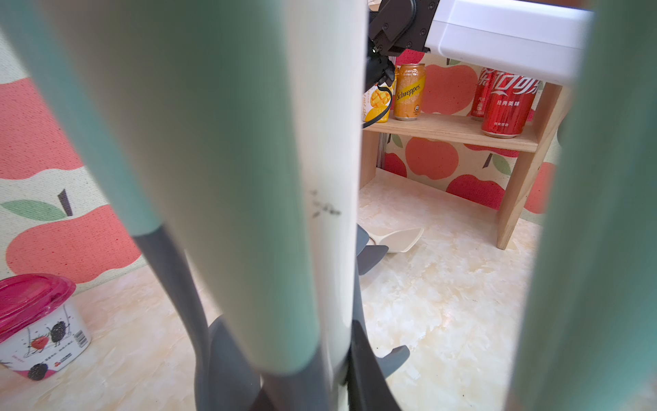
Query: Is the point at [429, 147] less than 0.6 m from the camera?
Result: No
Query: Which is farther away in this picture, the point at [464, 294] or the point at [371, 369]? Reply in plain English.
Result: Of the point at [464, 294] and the point at [371, 369], the camera is farther from the point at [464, 294].
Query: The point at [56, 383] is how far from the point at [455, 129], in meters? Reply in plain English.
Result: The point at [455, 129] and the point at [56, 383] are 0.741 m apart.
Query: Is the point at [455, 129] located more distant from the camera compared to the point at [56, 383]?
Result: Yes
